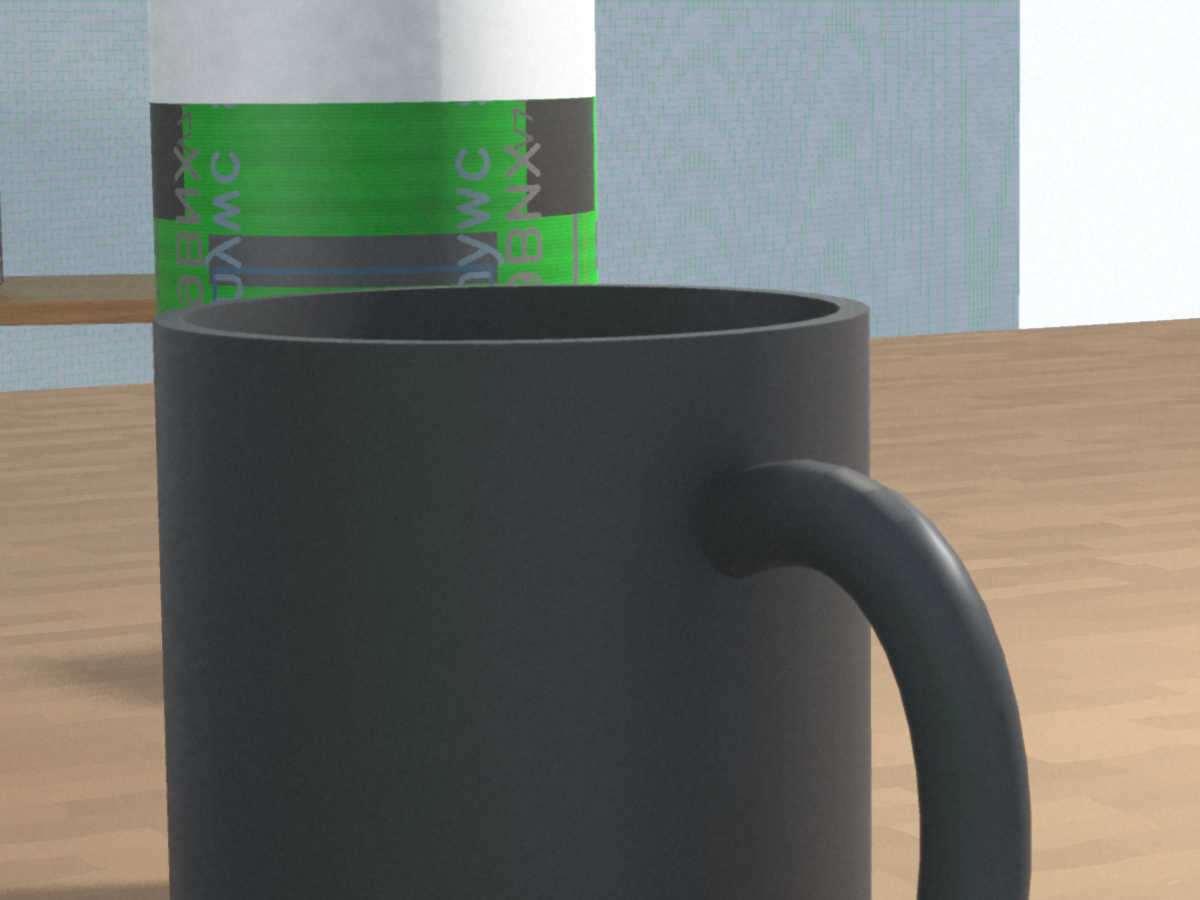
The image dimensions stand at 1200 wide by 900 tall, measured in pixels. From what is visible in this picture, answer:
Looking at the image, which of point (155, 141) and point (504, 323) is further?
point (155, 141)

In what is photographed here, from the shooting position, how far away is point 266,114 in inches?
16.40

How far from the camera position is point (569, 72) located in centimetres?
43.0

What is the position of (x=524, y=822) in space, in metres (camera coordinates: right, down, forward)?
(-0.007, 0.035, 0.308)

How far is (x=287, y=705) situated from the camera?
0.31m

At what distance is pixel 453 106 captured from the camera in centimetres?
41.7

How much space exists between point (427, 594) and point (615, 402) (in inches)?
0.99

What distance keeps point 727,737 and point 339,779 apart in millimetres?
37

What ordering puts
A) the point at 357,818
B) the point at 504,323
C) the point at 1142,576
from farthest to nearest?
the point at 1142,576 > the point at 504,323 > the point at 357,818

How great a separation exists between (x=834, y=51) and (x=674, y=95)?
1.288 ft

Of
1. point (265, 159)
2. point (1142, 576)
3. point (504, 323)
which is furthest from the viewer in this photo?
point (1142, 576)

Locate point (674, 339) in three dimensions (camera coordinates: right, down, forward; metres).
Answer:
(0.007, -0.010, 0.306)

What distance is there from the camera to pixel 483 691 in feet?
1.00

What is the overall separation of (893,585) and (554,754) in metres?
0.04

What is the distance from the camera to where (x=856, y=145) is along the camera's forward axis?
508.6 cm

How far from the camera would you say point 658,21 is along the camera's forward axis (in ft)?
15.43

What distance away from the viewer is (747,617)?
12.34 inches

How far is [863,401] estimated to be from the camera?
1.084 ft

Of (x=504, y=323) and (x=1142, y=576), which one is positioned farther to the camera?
(x=1142, y=576)

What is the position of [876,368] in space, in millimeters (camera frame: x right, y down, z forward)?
(103, -30, 1217)

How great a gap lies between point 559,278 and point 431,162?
1.00 inches

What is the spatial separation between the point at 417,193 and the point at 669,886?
0.13 metres
